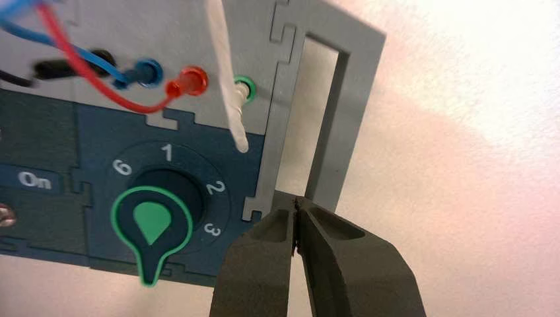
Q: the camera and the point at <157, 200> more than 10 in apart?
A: nope
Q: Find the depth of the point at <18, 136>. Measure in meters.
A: Somewhere near 0.150 m.
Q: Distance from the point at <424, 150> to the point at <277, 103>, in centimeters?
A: Around 8.7 cm, point to point.
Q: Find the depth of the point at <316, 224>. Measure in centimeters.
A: Roughly 9.9 cm.
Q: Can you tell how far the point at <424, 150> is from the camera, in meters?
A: Its depth is about 0.156 m.
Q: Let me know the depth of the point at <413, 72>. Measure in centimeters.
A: 14.2 cm.
